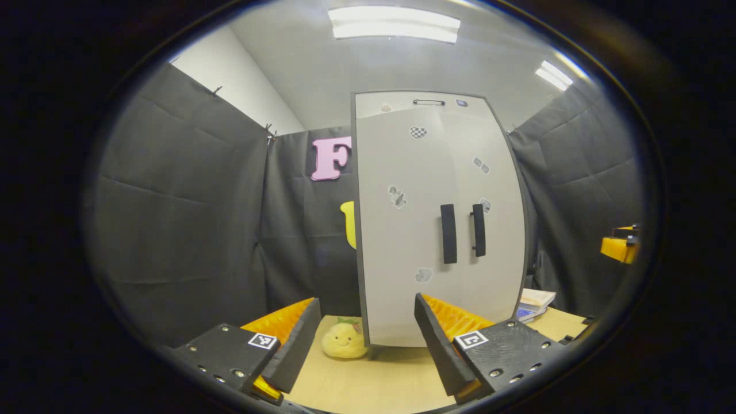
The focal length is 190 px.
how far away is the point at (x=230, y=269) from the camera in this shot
About 72.8 centimetres.
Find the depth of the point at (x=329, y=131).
About 116.6 centimetres.
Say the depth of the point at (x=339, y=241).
About 101.7 centimetres.
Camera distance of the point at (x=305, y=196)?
About 106.8 centimetres.
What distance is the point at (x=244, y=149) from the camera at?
About 94.5 centimetres.
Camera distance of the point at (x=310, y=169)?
About 111.1 centimetres.
